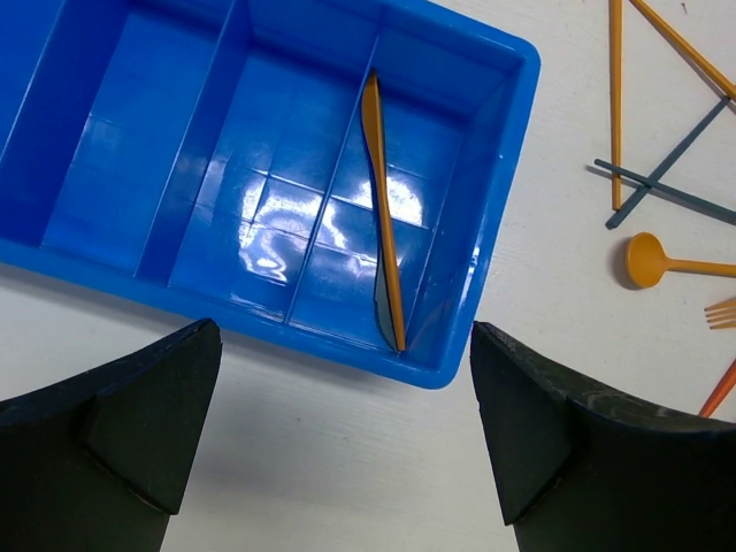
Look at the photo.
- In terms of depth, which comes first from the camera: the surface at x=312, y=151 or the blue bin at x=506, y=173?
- The blue bin at x=506, y=173.
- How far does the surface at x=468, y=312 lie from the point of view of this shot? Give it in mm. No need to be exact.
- About 236 millimetres.
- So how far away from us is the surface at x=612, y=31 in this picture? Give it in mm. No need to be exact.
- About 351 millimetres.
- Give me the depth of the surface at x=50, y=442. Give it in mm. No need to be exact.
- About 70 millimetres.
